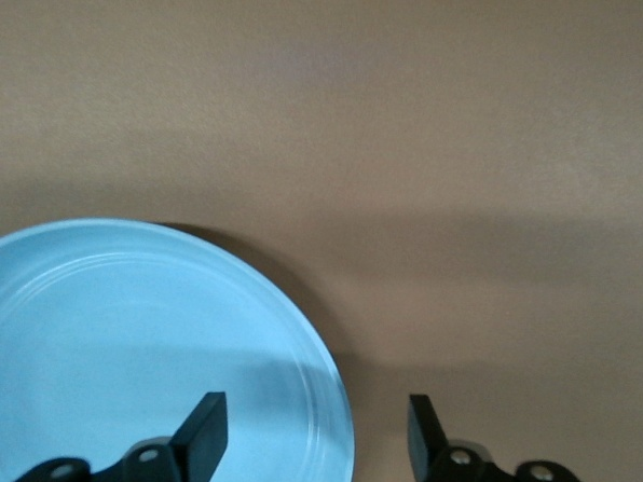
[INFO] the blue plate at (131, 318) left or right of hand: Left.
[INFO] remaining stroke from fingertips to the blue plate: 3.0cm.
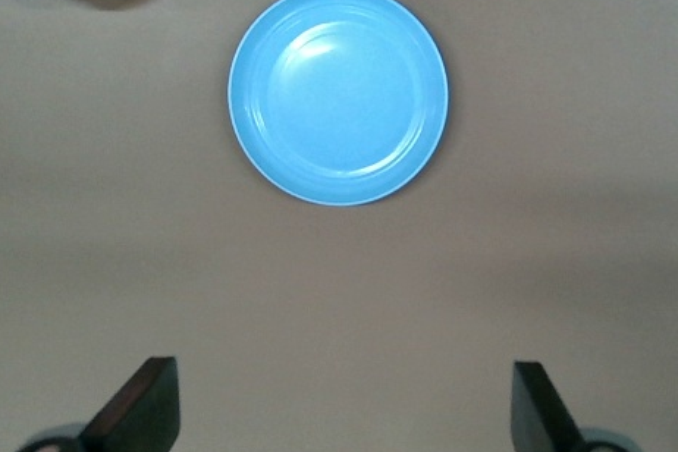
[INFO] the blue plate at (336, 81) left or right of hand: Left.
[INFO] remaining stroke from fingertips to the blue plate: 37.8cm.
